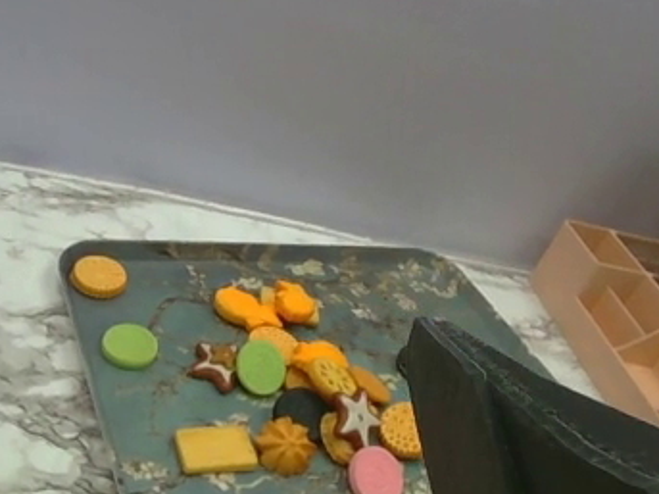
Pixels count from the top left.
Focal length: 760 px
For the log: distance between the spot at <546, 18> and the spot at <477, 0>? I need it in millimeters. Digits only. 75
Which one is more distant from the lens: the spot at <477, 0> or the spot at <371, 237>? spot at <371, 237>
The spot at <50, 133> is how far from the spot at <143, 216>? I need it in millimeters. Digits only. 127
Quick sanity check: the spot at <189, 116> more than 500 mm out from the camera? Yes.
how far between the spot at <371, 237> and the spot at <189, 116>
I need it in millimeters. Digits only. 261
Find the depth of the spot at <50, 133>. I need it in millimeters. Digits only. 739
